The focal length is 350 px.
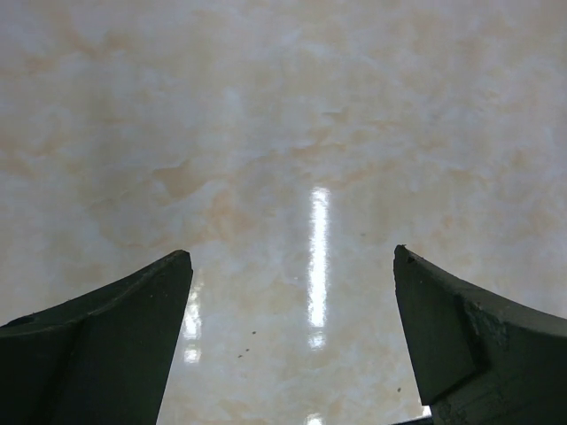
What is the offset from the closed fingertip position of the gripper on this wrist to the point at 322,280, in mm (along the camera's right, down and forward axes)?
(30, 42, 167)

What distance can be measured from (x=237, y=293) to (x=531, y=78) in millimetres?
380

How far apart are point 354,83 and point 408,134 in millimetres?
72

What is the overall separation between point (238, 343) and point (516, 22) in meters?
0.42

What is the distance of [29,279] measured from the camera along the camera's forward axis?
0.25 m

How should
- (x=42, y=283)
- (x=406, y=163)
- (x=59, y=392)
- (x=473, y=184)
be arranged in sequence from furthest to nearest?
(x=473, y=184) → (x=406, y=163) → (x=42, y=283) → (x=59, y=392)

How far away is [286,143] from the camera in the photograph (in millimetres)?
296

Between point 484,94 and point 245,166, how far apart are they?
10.21 inches

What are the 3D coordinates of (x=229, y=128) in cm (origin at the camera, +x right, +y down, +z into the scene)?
(-4.7, -6.9, 28.2)

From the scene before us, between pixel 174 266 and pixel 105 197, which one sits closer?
pixel 174 266

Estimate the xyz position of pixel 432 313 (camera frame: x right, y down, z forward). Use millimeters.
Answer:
(44, 30, 104)

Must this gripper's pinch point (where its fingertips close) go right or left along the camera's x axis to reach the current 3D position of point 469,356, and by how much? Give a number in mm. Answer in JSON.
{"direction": "right", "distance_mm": 43}

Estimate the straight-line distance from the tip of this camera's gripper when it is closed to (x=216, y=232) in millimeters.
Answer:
148

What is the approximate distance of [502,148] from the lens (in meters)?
0.36

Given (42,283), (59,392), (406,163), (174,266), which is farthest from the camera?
(406,163)

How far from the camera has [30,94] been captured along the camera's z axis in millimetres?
240

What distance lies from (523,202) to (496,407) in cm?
37.8

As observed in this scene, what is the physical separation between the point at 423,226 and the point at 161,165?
0.25 m

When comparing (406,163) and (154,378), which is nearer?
(154,378)

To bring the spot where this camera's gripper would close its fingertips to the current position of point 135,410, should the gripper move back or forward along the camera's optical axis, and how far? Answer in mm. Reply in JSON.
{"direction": "back", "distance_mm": 51}

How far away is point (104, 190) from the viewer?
25.8cm

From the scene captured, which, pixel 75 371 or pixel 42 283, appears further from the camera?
pixel 42 283

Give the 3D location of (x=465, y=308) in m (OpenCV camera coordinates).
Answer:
(0.044, 0.023, 0.084)

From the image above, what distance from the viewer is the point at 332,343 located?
0.32 m

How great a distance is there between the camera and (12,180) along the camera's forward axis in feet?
0.79

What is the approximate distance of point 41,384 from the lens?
0.06 meters

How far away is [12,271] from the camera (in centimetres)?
24.5
